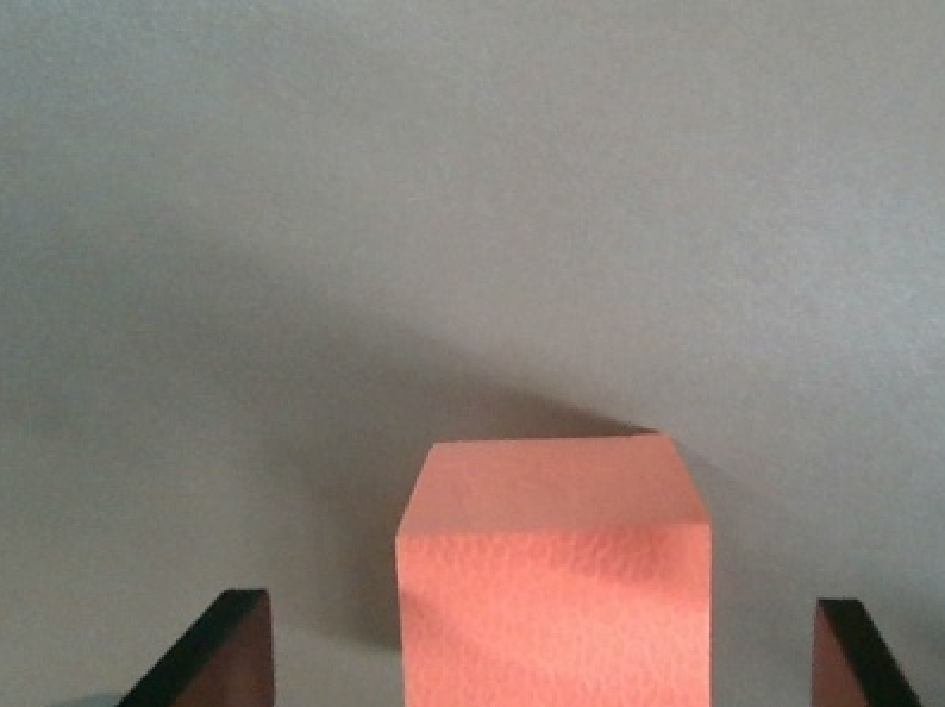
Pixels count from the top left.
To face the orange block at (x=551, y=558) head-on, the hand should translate 0.1 cm to the right and 1.2 cm up.
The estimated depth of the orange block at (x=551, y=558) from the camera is 17.4 cm.
